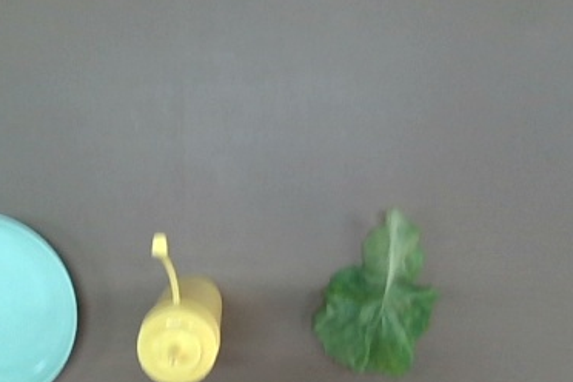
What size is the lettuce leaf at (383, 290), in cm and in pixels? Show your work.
True size: about 16.2 cm
Edges: (350, 369), (412, 223)
Size in pixels = sqrt((412 - 350)^2 + (369 - 223)^2) = 159 px
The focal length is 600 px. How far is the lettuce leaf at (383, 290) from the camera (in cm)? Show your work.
Depth = focal length * true size / size in pixels = 600 * 16.2 / 159 = 61.1 cm
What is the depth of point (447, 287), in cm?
61.9
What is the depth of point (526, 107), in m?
0.595
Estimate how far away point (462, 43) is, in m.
0.587
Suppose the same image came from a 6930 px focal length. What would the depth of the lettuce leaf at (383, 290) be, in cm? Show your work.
Depth = focal length * true size / size in pixels = 6930 * 16.2 / 159 = 706.1 cm
